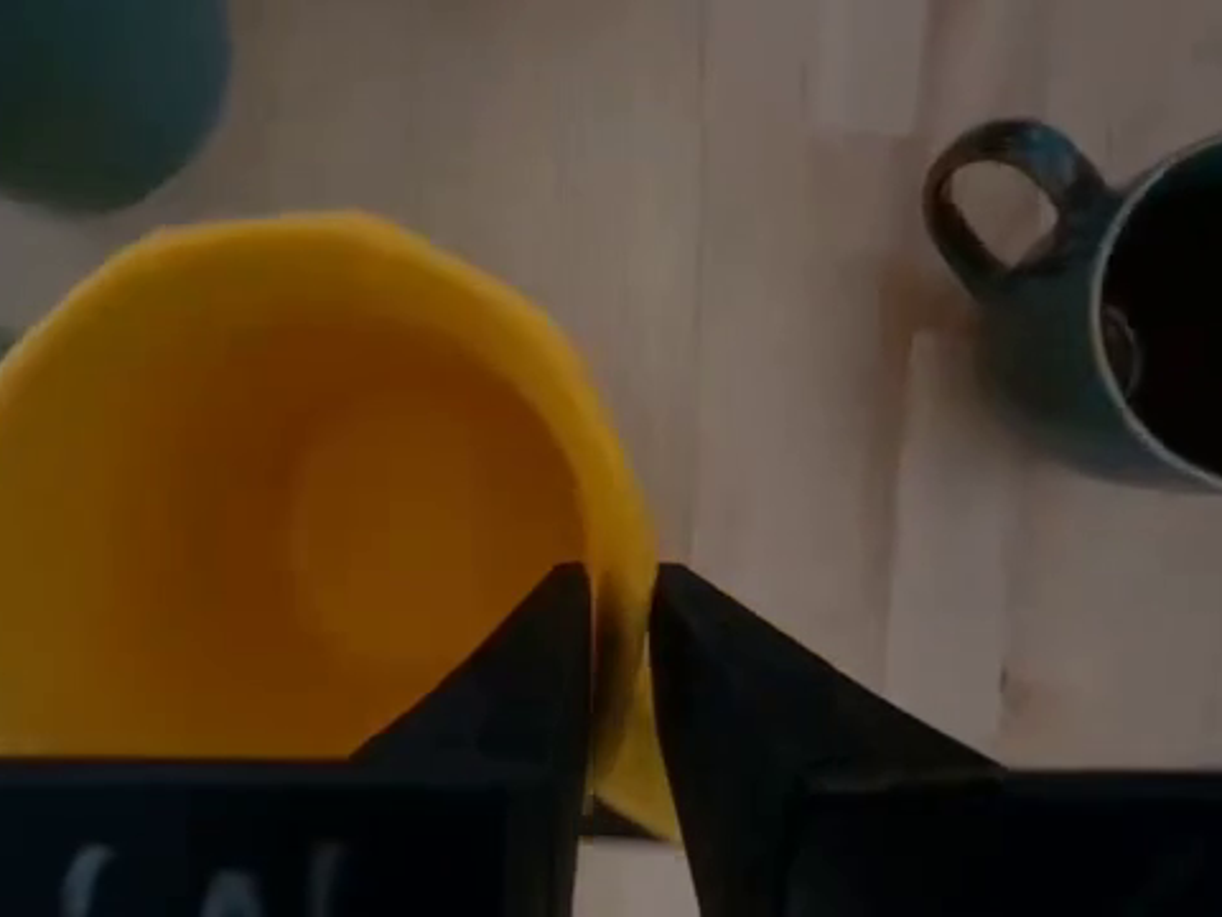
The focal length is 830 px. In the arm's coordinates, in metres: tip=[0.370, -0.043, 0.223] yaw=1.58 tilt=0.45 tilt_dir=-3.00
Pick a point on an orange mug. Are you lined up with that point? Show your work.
Orange mug: pixel (271, 510)
Where the gripper would land: (622, 565)
Error right in the picture ≈ -0.062 m
Error up in the picture ≈ 0.016 m
Picture right, in the arm's axes = (cos(yaw), sin(yaw)) = (cos(1.58), sin(1.58)) = (-0.009, 1.000)
Picture up, in the arm's axes = (-sin(yaw), cos(yaw)) = (-1.000, -0.009)
Move = error right · picture right + error up · picture up = -0.062 · (-0.009, 1.000) + 0.016 · (-1.000, -0.009) = (-0.015, -0.062) m
Target = tip + move = (0.370, -0.043) + (-0.015, -0.062) = (0.355, -0.105) m
Length of the move = √((-0.015)² + (-0.062)²) = 0.064 m
Lined up (within 0.02 m)? 0.064 ≥ 0.02, so no
